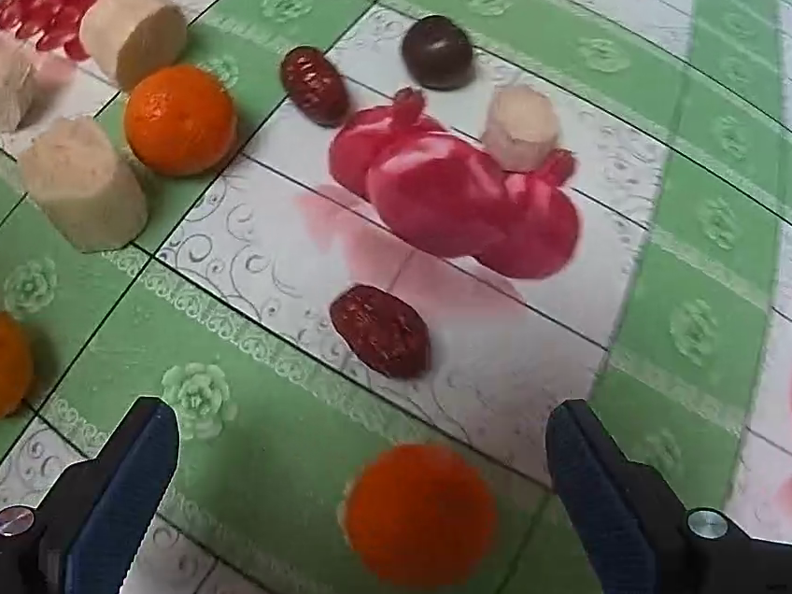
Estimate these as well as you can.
If the aim is to nudge the red date near (374, 321) so it ends up further from the beige chunk near (74, 174), should the gripper contact the red date near (374, 321) on its right or left side from the camera's perspective?
A) right B) left
=> B)
If you cut the photo vertically between the beige chunk near (74, 174) and the red date near (374, 321), would the red date near (374, 321) be on the right-hand piece?
A) no B) yes
=> B)
